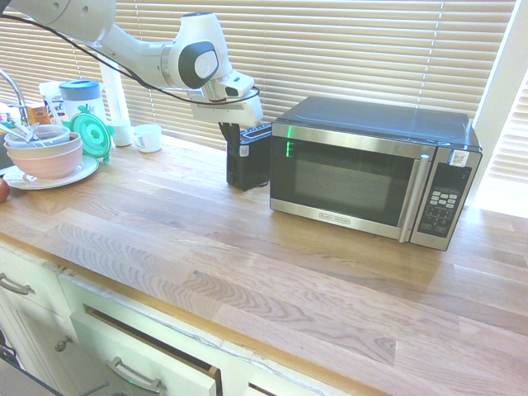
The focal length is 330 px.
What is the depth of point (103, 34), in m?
0.487
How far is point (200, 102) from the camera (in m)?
0.818
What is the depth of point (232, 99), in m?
0.748
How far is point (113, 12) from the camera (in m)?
0.474
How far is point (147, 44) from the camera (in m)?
0.662
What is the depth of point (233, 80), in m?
0.737
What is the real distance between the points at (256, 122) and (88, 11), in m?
0.407
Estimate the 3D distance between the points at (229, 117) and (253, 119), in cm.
6.9
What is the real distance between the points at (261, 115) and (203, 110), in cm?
15.9
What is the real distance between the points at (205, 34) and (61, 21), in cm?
28.1
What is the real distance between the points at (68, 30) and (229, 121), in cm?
40.6
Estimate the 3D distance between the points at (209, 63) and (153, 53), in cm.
11.1
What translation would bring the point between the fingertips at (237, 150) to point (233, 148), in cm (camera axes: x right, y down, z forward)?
-0.8, -0.2, -1.4
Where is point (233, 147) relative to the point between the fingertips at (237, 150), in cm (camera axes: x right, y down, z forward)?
-0.7, -0.6, -1.8
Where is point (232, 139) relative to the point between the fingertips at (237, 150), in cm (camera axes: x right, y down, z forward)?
-1.0, -2.3, -3.5
